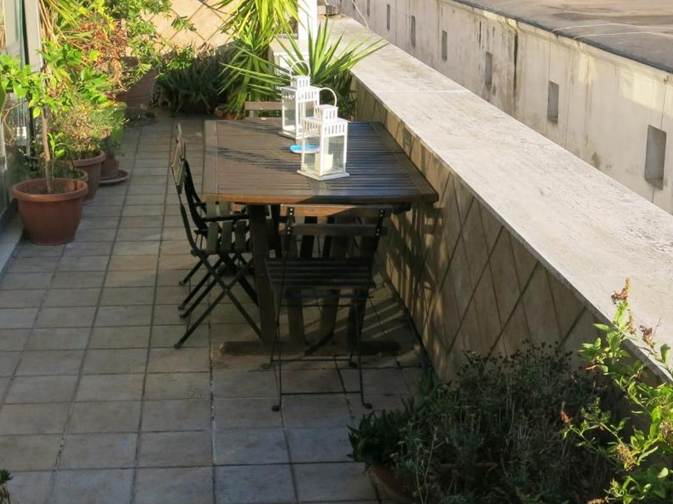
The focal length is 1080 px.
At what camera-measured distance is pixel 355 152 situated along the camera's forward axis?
4.99 meters

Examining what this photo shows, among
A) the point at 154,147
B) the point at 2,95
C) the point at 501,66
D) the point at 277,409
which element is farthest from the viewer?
the point at 501,66

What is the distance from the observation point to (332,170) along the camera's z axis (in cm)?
449

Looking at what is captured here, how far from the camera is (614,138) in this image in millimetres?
10453

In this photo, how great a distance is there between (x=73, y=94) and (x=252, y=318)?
2.45 metres

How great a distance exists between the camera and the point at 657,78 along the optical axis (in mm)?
9298

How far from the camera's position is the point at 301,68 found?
7254mm

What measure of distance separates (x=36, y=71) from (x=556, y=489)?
547 cm

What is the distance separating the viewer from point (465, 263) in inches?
159

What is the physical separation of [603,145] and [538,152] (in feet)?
22.2

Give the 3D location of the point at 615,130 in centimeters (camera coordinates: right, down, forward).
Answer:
(271, -118, 1040)

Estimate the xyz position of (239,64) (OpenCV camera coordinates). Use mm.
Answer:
(-801, -1560, 8897)

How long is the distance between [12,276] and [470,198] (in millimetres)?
2767

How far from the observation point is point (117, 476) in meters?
3.71

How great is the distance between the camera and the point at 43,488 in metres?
3.62

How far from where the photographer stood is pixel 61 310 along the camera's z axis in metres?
5.20

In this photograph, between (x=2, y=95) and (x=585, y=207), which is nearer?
(x=2, y=95)

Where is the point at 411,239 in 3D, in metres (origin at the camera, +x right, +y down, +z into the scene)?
(0.35, -0.06, 4.98)

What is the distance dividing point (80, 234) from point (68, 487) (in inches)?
117

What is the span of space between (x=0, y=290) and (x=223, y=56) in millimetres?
5580

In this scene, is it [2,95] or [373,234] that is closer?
[2,95]

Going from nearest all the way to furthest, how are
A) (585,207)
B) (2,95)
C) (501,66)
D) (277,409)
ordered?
(2,95) < (585,207) < (277,409) < (501,66)

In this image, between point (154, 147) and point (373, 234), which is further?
point (154, 147)
